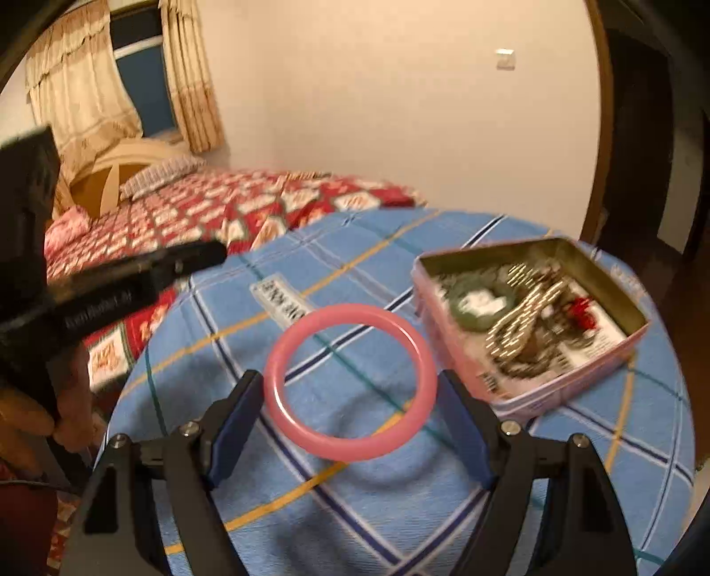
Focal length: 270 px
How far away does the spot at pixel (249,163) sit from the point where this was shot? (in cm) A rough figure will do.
207 cm
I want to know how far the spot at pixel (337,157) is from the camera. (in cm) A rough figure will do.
166 cm
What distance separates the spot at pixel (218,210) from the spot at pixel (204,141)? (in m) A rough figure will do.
1.69 m
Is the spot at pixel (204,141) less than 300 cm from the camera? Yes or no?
Yes
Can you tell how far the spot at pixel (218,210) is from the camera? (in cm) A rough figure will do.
57 cm
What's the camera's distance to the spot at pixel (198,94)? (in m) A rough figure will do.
1.38 m
